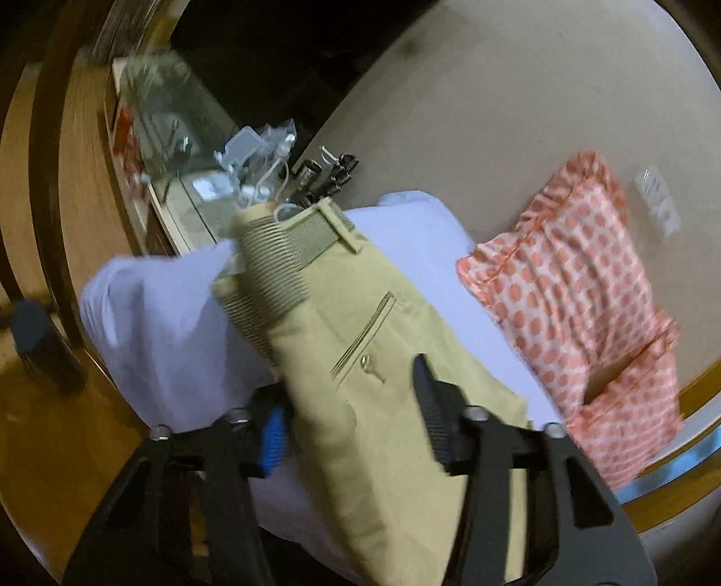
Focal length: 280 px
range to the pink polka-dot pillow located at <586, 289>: 417 mm.
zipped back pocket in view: Yes.
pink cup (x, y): Not in frame.
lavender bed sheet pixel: <171, 316>
